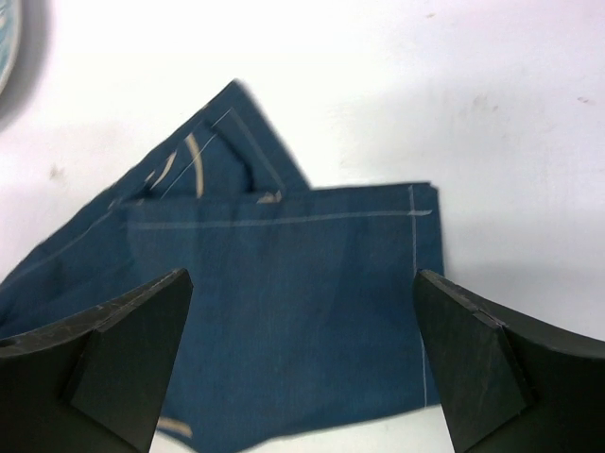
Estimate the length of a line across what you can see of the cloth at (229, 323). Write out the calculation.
Real size ≈ 22.5 cm
Edges: (167, 432), (308, 188)
Size in the image = √((308 − 167)² + (432 − 188)²) = 282 px
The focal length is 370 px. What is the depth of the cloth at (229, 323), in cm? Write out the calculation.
Depth = focal length × real size ÷ size in the image = 370 × 22.5 ÷ 282 = 29.5 cm
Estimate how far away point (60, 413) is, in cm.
7.1
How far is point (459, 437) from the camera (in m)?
0.104
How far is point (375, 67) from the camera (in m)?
0.278
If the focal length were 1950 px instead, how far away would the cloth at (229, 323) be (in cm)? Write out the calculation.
Depth = focal length × real size ÷ size in the image = 1950 × 22.5 ÷ 282 = 155.6 cm
